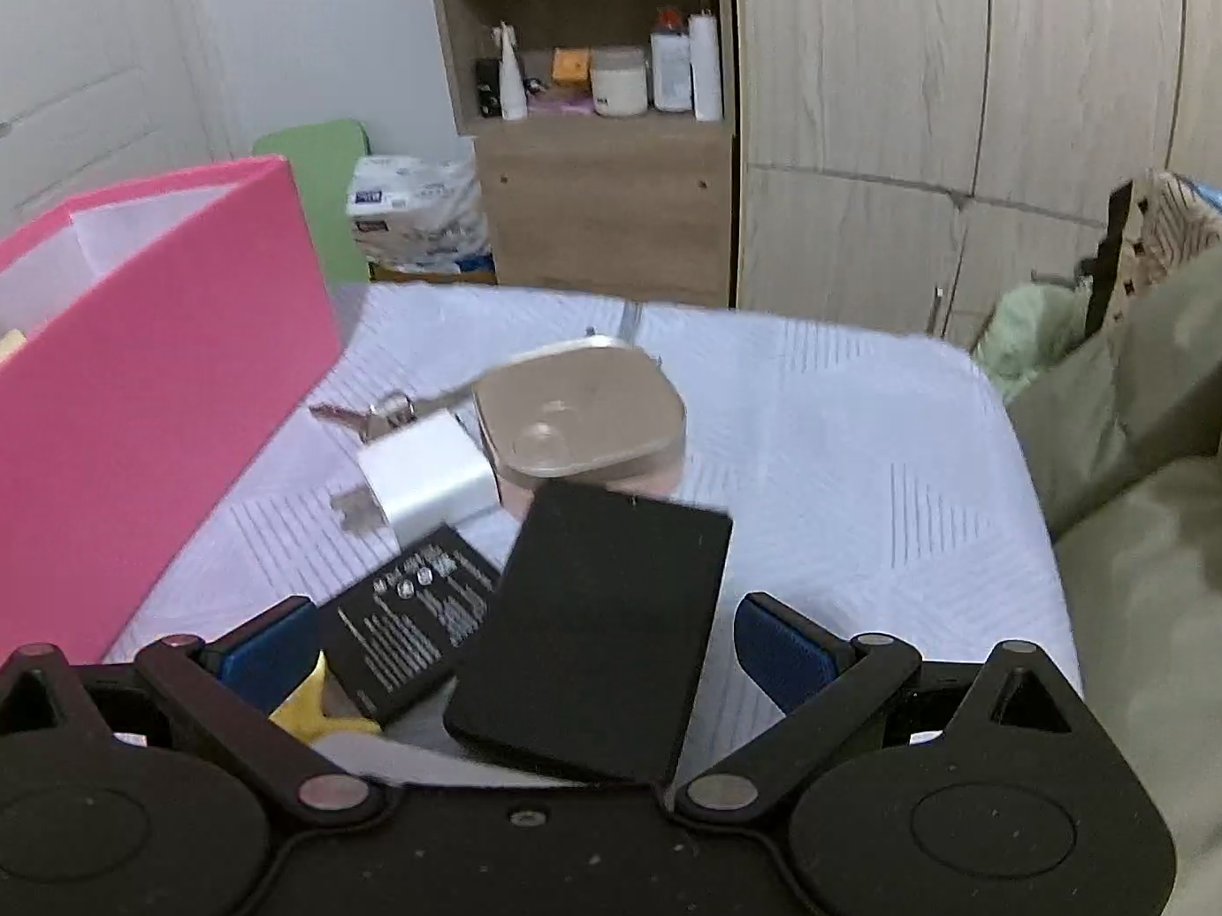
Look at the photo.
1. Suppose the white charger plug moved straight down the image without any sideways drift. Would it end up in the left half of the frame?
yes
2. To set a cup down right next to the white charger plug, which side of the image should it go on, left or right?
left
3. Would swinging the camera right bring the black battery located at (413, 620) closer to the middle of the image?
no
